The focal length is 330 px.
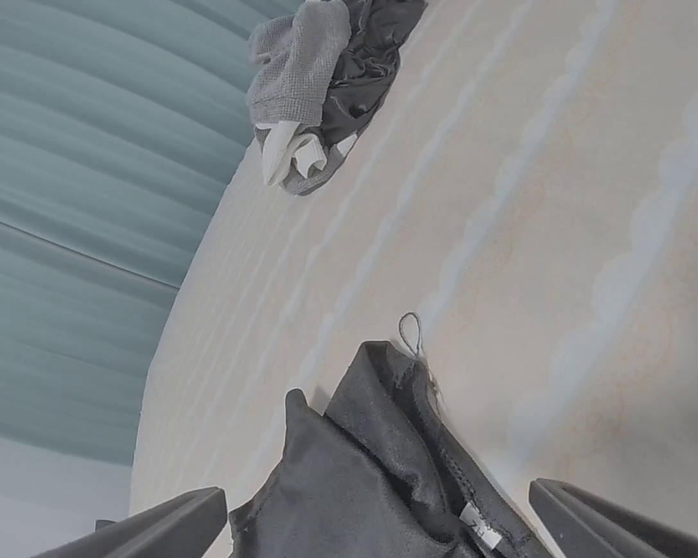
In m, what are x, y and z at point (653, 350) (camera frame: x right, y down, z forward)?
(0.095, 0.019, 0.078)

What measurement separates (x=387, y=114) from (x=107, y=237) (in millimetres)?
1649

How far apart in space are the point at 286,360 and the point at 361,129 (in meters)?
0.241

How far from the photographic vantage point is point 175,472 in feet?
1.525

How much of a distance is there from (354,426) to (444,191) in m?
0.142

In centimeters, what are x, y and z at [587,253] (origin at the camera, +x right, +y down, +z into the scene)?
(9.0, -1.2, 10.9)

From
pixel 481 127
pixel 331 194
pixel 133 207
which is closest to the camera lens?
pixel 481 127

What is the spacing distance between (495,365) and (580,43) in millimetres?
187

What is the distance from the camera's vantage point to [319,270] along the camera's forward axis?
0.931ft

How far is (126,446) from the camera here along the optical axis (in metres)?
1.982

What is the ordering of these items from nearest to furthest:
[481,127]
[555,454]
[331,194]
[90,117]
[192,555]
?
[192,555] < [555,454] < [481,127] < [331,194] < [90,117]

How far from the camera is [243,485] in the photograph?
10.08 inches

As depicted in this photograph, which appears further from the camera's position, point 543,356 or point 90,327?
point 90,327

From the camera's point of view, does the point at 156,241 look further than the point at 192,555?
Yes

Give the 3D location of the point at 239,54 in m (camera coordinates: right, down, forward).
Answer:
(-0.477, -0.974, 1.287)

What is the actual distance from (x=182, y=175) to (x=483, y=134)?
5.142 ft

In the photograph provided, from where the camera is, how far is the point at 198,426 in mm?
429

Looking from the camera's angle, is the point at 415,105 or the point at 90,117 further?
the point at 90,117

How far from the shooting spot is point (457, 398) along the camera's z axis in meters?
0.132

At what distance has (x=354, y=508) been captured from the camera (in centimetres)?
13.4

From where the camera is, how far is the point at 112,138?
1.254 metres

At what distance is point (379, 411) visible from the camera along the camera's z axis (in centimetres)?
14.7

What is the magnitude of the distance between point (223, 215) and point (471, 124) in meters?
0.930
